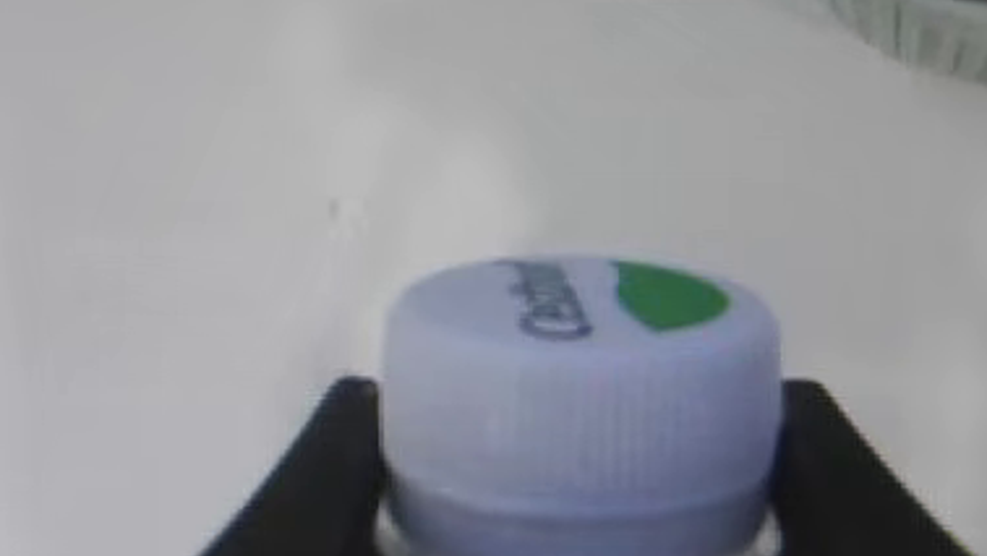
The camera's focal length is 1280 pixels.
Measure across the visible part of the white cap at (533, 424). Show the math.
Real size: about 3.1 cm
Edge pixels: (382, 424), (779, 424)
Apparent size = 779 - 382 = 397 px
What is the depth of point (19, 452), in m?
0.298
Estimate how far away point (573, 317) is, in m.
0.095
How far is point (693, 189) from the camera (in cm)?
27.9
